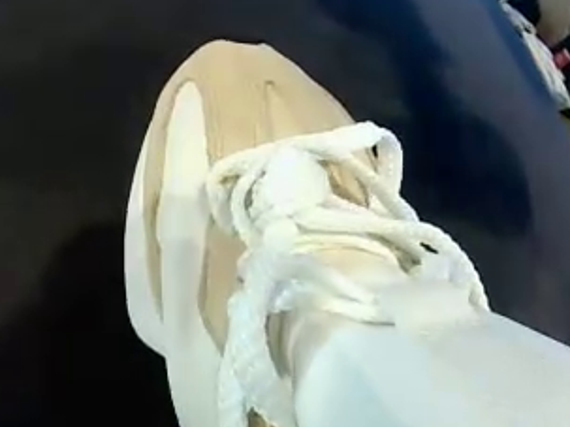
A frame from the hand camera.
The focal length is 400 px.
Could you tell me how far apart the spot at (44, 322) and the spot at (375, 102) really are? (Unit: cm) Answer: 21.8 centimetres
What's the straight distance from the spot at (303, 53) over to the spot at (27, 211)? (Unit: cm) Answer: 17.9 centimetres
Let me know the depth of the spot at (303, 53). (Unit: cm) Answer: 23.3 centimetres
